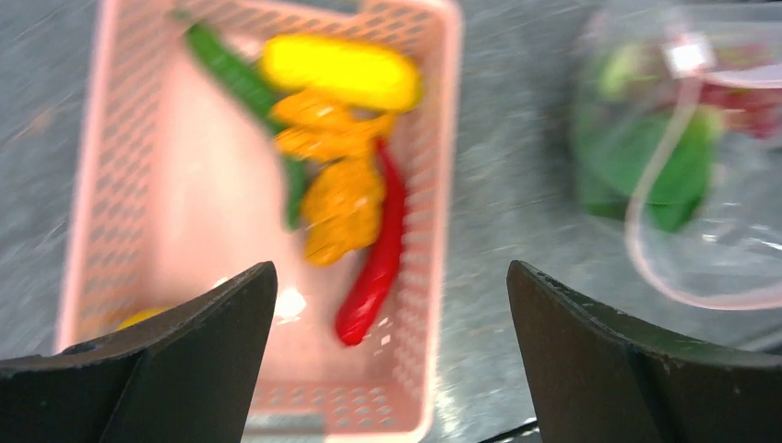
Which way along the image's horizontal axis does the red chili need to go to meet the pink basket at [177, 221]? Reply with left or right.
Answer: left
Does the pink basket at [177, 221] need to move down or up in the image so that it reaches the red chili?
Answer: down
